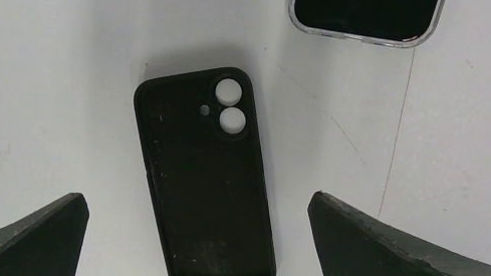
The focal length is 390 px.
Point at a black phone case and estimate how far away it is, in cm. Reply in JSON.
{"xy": [206, 176], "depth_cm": 25.8}
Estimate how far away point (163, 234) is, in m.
0.274
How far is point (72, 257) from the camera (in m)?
0.136
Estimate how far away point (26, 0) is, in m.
0.266
